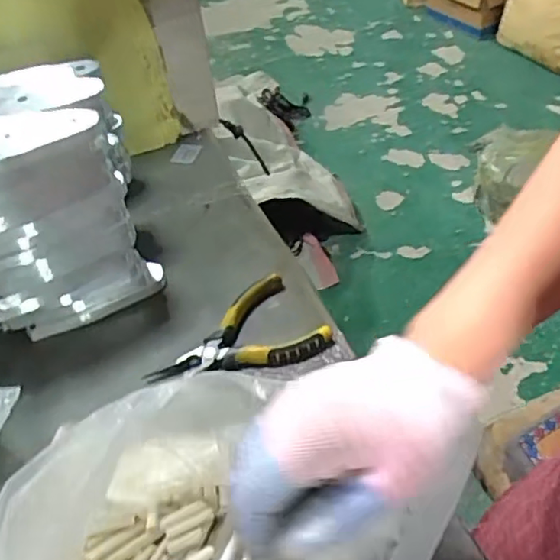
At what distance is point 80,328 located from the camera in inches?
22.37

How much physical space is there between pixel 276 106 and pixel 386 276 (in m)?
0.870

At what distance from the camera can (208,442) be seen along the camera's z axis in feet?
1.395

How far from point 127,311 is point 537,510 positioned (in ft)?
1.262

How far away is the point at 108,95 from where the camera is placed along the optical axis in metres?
0.716

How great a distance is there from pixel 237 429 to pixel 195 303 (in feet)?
0.615

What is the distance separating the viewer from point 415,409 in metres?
0.276

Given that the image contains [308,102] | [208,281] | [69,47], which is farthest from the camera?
[308,102]

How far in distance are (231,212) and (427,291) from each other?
0.985m

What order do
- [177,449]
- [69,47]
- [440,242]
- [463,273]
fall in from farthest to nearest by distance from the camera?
1. [440,242]
2. [69,47]
3. [177,449]
4. [463,273]

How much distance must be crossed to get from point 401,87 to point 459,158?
1.750ft

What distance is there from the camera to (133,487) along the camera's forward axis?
427mm

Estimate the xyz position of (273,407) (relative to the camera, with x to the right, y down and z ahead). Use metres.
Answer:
(-0.003, 0.067, 0.317)

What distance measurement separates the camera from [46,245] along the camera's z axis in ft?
1.677

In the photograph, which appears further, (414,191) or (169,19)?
(414,191)

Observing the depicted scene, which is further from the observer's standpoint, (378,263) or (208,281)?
(378,263)

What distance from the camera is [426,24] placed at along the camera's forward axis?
2.566 meters

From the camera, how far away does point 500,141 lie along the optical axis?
5.534 ft

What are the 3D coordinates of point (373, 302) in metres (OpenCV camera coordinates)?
(0.239, 0.058, 1.521)

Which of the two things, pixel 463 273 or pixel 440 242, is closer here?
pixel 463 273

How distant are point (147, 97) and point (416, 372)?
0.569 metres

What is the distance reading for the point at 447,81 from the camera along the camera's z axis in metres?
2.288

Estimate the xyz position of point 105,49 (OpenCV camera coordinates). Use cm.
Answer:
(-20.1, -26.5, 68.1)
